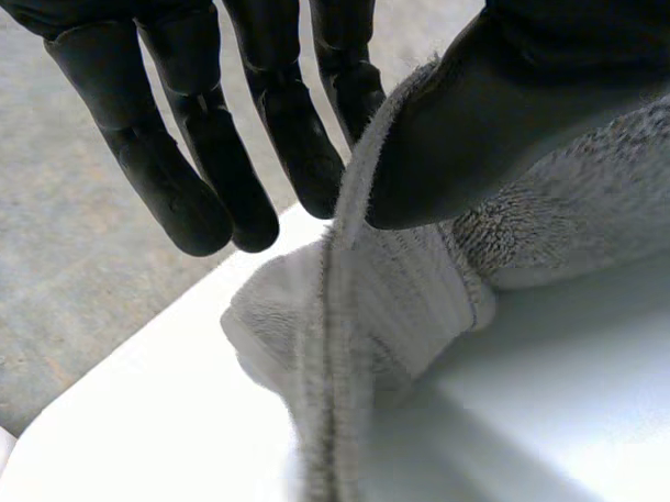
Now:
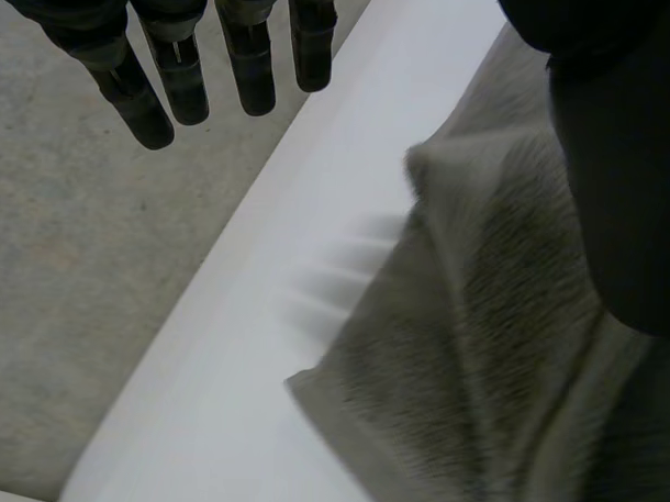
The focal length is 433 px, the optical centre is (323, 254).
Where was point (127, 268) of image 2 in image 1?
[154, 249]
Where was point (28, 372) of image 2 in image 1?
[36, 311]
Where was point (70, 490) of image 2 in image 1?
[35, 429]
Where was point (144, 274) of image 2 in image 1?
[166, 258]
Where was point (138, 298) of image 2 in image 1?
[154, 278]
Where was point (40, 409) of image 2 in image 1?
[34, 346]
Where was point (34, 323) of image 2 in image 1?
[58, 270]
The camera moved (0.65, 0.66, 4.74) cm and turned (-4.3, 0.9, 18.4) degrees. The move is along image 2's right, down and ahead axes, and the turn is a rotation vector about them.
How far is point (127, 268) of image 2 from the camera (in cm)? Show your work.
Same point in image 1: (154, 249)
Lens distortion: small
Without the rotation = (154, 249) rotated by (4.3, -0.9, -18.4) degrees = (148, 272)
Parallax in x = 148 - 127 = 21 px
Pixels from centre = 148 - 323 = -175 px
Depth = (focal length * move right - pixels from centre * move ahead) / parallax = (433 * 0.65 - (-175) * 4.74) / 21 = (281.45 - (-829.5)) / 21 = 1110.95 / 21 = 52.9 cm
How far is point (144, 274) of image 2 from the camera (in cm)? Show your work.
Same point in image 1: (166, 258)
Lens distortion: small
Without the rotation = (166, 258) rotated by (4.3, -0.9, -18.4) degrees = (163, 277)
Parallax in x = 163 - 144 = 19 px
Pixels from centre = 163 - 323 = -160 px
Depth = (focal length * move right - pixels from centre * move ahead) / parallax = (433 * 0.65 - (-160) * 4.74) / 19 = (281.45 - (-758.4)) / 19 = 1039.85 / 19 = 54.7 cm
